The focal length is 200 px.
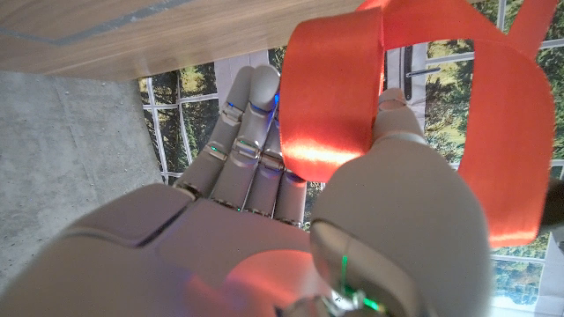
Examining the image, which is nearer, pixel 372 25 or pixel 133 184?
pixel 372 25

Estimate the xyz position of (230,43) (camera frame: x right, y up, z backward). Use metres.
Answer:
(-0.114, 0.233, -0.406)

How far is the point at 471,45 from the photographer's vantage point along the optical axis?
1.225 feet

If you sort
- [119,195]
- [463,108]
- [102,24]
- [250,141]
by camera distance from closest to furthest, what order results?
1. [250,141]
2. [102,24]
3. [463,108]
4. [119,195]

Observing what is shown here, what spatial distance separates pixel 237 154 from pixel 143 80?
660 millimetres

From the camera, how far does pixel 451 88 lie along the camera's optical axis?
393mm

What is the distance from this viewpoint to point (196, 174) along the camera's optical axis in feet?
0.320

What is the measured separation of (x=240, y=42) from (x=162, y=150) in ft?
1.399

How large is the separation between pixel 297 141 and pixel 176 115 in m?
0.605

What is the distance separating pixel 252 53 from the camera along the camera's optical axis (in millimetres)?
484

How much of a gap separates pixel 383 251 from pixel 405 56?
1.580 feet

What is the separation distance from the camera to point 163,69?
20.60 inches

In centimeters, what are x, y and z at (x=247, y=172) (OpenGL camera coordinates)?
(-2.1, -0.3, -10.6)

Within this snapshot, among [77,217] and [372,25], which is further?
[77,217]

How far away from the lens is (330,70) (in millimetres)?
86

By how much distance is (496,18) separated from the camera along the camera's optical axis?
357 mm

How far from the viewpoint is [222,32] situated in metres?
0.346

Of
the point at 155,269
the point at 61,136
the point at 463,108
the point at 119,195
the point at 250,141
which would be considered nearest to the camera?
the point at 155,269

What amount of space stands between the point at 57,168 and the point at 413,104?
82.5 cm

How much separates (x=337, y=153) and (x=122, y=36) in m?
0.411

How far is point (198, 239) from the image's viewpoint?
6.1cm

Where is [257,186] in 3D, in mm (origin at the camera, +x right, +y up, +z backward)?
(-16, -11, -110)

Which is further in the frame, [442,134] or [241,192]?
[442,134]
